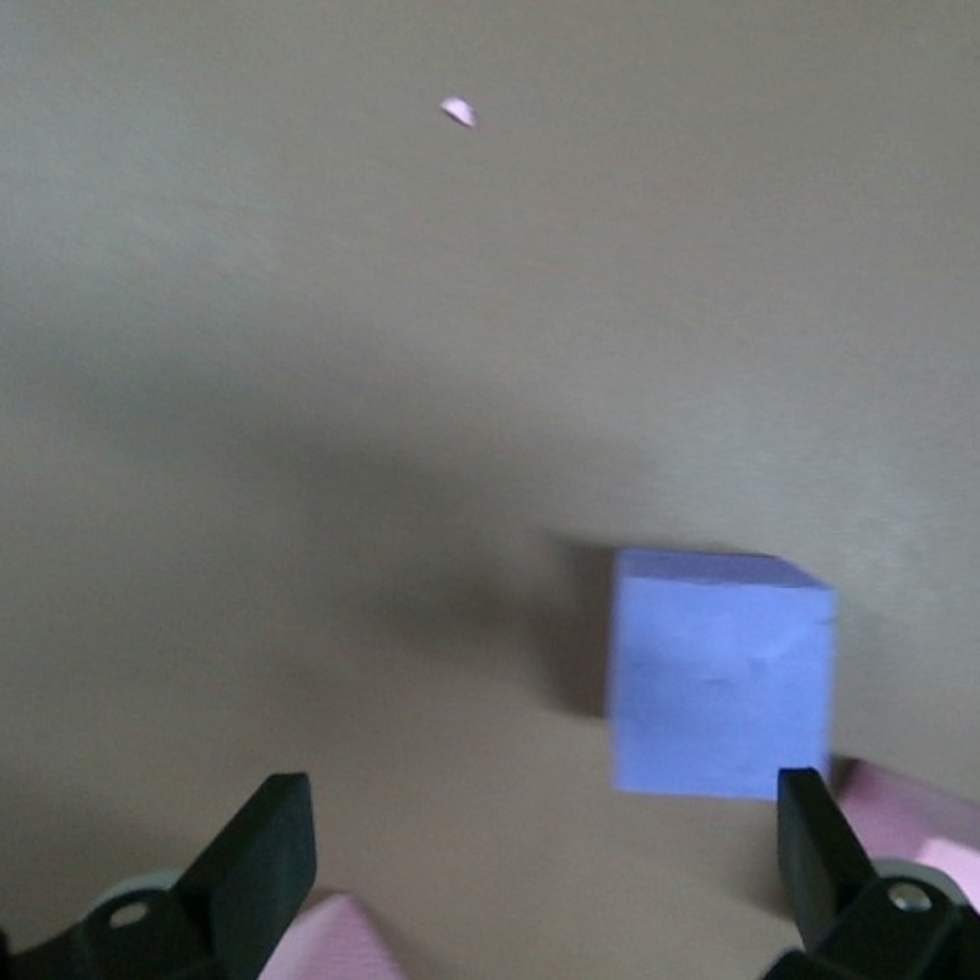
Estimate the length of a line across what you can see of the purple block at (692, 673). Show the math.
Physical span ~ 6.1 cm
Edges: (610, 669), (832, 681)
Span in pixels = sqrt((832 - 610)**2 + (681 - 669)**2) = 222 px
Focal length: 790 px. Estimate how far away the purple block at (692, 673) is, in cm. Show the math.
Distance from the camera = focal length * physical span / span in pixels = 790 * 6.1 / 222 = 21.7 cm
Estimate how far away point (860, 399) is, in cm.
27.3
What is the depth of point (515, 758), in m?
0.276
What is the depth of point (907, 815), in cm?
23.9
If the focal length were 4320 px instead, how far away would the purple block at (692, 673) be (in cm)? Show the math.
Distance from the camera = focal length * physical span / span in pixels = 4320 * 6.1 / 222 = 118.7 cm
